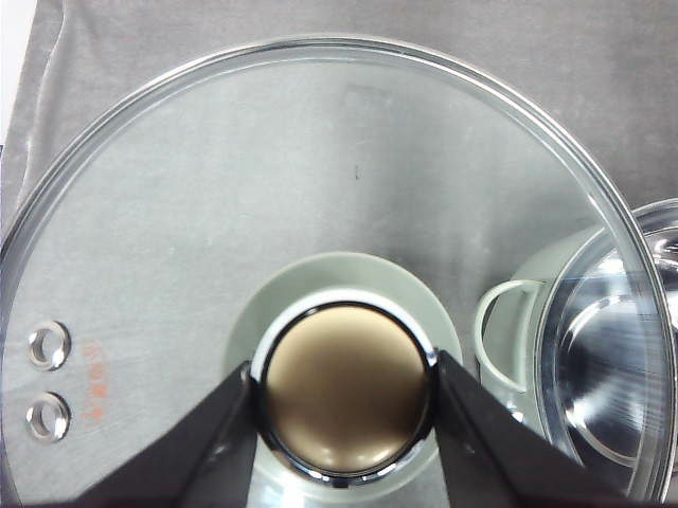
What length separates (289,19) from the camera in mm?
524

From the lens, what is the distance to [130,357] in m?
0.443

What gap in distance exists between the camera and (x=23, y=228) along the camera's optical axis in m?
0.162

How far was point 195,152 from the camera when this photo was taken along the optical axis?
19.27 inches

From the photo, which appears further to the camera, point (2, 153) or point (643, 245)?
point (2, 153)

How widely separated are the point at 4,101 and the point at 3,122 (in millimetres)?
25

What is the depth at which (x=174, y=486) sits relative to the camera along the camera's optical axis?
74mm

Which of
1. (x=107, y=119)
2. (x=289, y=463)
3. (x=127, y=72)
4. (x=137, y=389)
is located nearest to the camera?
(x=289, y=463)

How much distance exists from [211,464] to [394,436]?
1.69 inches

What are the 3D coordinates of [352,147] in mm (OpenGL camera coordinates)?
(-1, 107, -488)

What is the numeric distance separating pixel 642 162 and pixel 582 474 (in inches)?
19.13

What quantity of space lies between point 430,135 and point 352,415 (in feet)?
1.368

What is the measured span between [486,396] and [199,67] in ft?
0.448

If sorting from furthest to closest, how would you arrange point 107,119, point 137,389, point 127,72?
point 127,72 > point 137,389 > point 107,119

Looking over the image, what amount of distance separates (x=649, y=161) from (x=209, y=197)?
435 millimetres

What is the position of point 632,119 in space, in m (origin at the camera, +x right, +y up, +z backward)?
(0.281, 0.135, -0.486)

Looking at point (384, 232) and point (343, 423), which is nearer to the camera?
point (343, 423)

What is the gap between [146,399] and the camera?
1.421ft

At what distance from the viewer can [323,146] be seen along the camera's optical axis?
1.603ft

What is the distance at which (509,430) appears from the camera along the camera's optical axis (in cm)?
8.9

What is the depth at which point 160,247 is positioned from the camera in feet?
1.531

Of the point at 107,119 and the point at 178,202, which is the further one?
the point at 178,202

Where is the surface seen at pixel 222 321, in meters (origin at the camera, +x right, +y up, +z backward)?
(-0.121, -0.064, -0.449)
